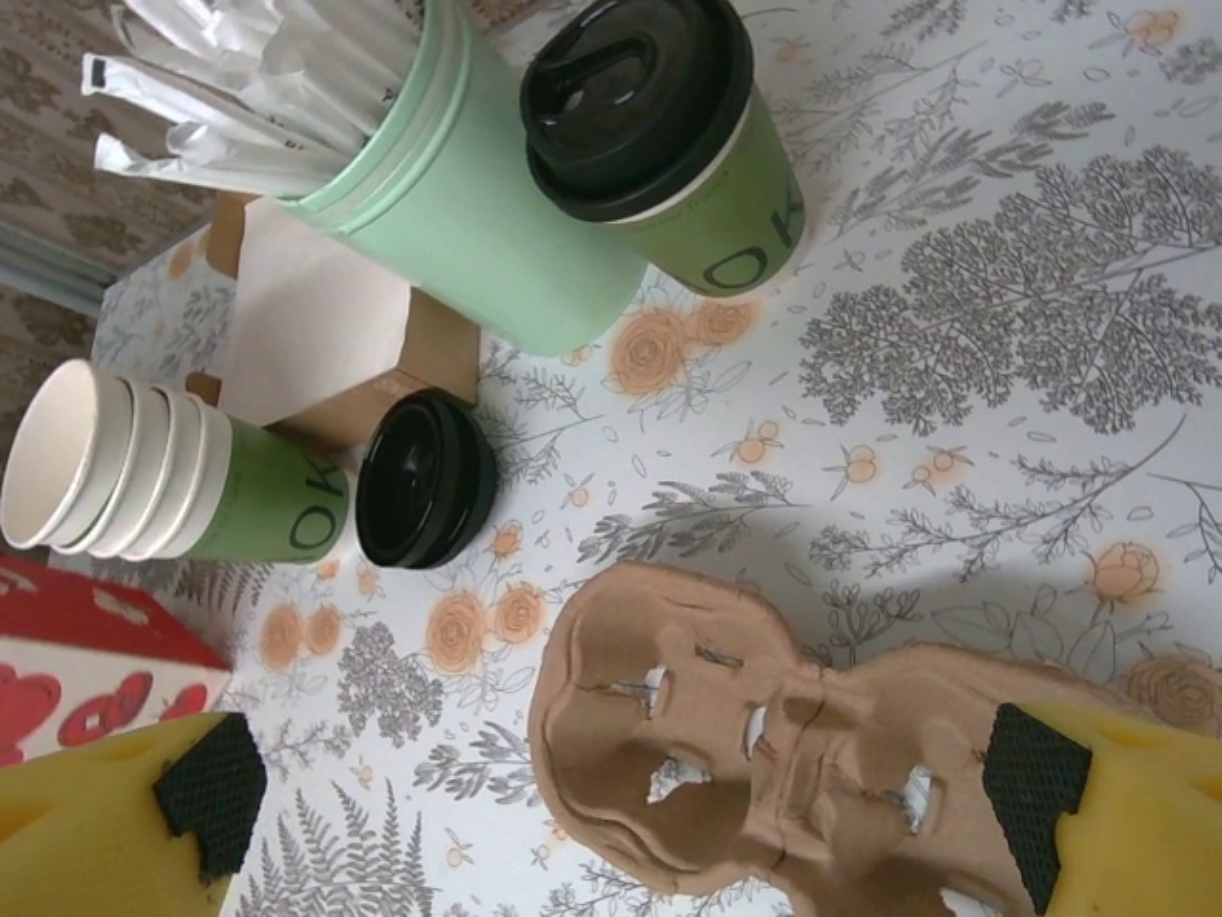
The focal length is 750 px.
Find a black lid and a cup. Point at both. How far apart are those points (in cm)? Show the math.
Black lid: pixel (634, 96), depth ≈ 24.2 cm
Cup: pixel (652, 132), depth ≈ 23.5 cm
Offset across the image ≈ 1.6 cm
Depth offset = 24.2 - 23.5 = 0.7 cm
Total distance = √(offset across the image² + depth offset²) = √(1.6² + 0.7²) = 1.7 cm
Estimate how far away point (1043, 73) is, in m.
0.295
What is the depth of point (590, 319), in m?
0.371
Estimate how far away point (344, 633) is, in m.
0.429
